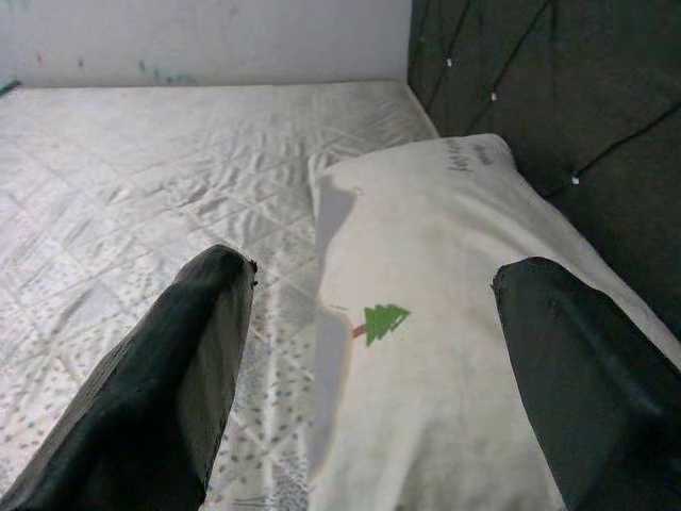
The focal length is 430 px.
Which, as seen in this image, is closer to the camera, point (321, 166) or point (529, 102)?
point (529, 102)

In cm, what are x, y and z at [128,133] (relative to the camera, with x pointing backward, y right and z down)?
(-105.5, -52.0, -28.5)

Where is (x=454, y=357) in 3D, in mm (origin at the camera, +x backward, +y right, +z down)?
(-346, 90, 85)

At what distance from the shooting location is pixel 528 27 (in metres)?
0.611

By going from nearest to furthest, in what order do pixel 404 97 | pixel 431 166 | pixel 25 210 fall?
pixel 431 166 → pixel 25 210 → pixel 404 97

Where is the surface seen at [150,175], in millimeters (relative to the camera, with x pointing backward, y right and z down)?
(-889, -392, -155)

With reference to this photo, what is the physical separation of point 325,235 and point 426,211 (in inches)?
5.63

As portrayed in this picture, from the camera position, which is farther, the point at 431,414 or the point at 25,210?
the point at 25,210

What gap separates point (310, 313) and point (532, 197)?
316 millimetres

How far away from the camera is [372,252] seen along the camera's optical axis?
0.454 m

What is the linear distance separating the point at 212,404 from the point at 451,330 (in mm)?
311

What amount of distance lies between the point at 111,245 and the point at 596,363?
29.86 inches

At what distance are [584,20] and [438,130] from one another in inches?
21.24

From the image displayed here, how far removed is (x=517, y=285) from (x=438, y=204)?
40.0cm

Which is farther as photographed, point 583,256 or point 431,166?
point 431,166

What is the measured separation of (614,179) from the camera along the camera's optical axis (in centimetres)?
45.5

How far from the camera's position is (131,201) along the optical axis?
31.90 inches

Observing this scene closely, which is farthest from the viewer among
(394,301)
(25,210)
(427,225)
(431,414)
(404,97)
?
(404,97)

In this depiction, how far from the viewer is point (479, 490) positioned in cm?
30.2

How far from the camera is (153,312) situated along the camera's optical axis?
0.071 m

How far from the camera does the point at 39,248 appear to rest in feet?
2.281

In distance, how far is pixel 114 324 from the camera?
1.862 ft

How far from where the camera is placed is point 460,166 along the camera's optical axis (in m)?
0.561
